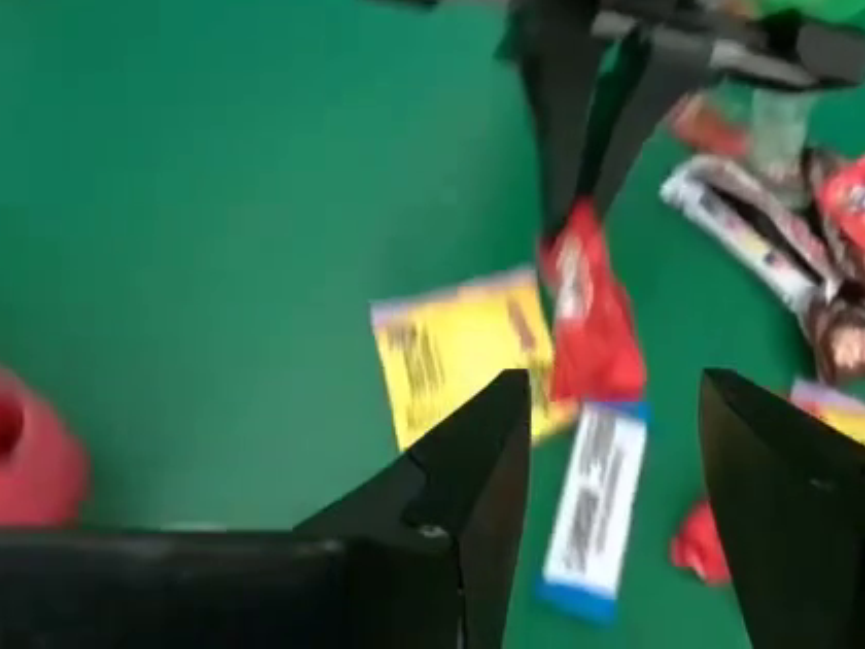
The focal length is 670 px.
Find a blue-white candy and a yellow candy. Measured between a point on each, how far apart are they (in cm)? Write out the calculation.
Blue-white candy: at (583, 495), depth ≈ 27.4 cm
Yellow candy: at (458, 353), depth ≈ 29.3 cm
Difference in the image plane ≈ 7.8 cm
Depth difference = 29.3 − 27.4 = 1.9 cm
Total distance = √(difference in the image plane² + depth difference²) = √(7.8² + 1.9²) = 8.0 cm
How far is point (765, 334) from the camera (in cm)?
33.0
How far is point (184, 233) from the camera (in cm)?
30.4
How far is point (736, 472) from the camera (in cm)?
8.6
